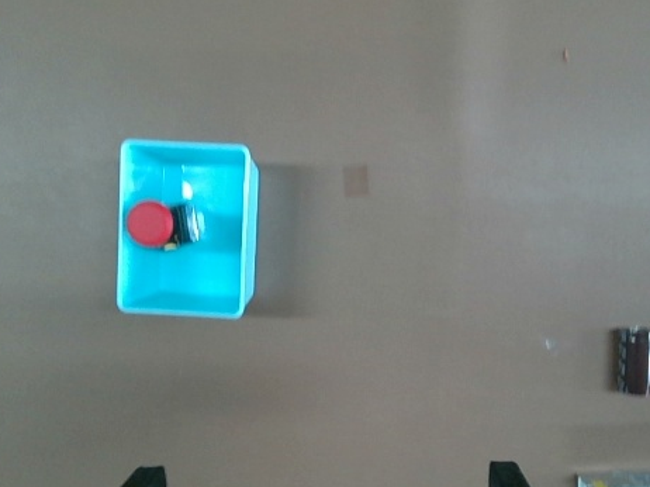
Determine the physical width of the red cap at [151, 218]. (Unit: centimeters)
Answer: 4 cm
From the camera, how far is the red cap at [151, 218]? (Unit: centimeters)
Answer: 45 cm
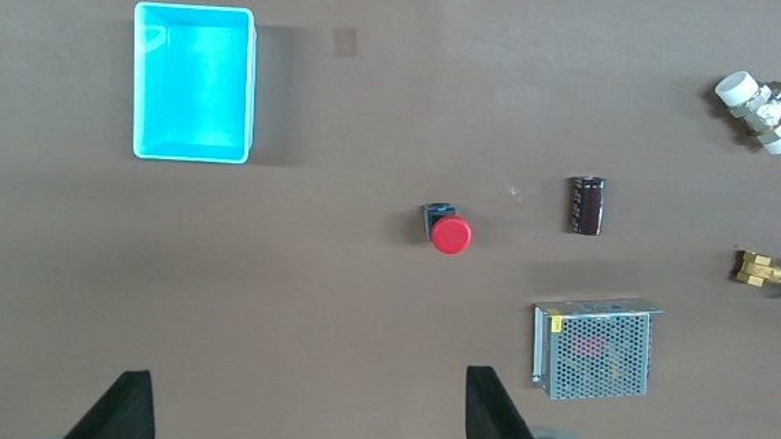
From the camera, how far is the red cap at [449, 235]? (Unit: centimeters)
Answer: 52 cm
